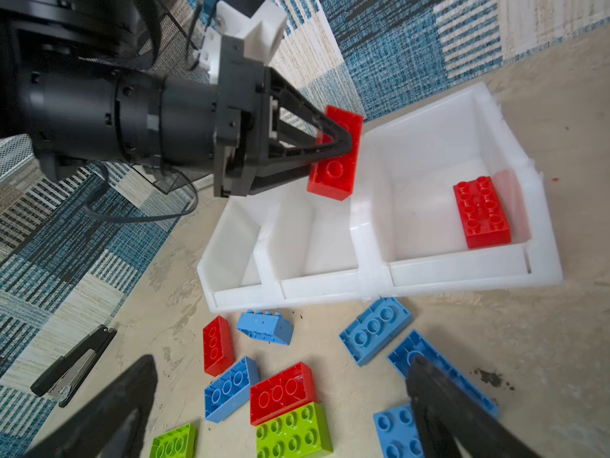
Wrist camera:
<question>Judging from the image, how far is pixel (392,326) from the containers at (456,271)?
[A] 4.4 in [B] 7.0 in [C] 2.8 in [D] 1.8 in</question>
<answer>C</answer>
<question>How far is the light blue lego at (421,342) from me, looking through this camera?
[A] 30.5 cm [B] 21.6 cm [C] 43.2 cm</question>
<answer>B</answer>
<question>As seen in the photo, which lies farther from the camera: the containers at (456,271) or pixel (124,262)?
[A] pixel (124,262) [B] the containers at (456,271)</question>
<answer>A</answer>
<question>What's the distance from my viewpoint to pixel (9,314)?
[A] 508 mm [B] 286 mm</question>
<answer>A</answer>
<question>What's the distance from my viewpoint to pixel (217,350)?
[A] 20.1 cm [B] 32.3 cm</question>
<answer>B</answer>
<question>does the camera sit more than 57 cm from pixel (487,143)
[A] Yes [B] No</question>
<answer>B</answer>
